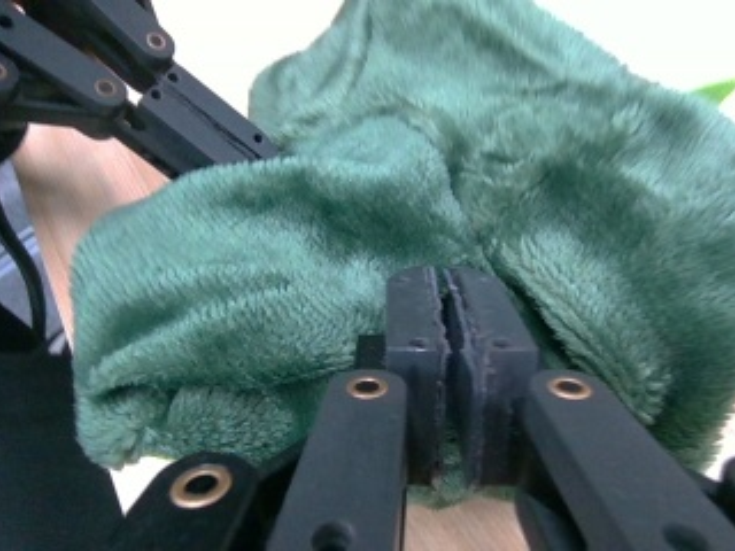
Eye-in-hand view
What depth would a depth sensor at the camera report for the cloth at column 485, row 193? Roughly is fine.

10cm

Depth of point column 674, row 196 from the viewer? Roughly is fine.

10cm

Estimate how far from the lens point column 86, row 113 is. Roughly is fine.

13cm

I'd like the distance from the camera to point column 644, row 122. Roughly is fine.

10cm

Roughly how far is the cloth at column 485, row 193 from point column 240, row 249 in the actual scene? Roughly is fine.

5cm

If I'm looking through this camera, how far away is point column 403, row 148? Roughly is fine.

11cm

Depth reading at point column 240, row 249? Roughly is fine.

10cm

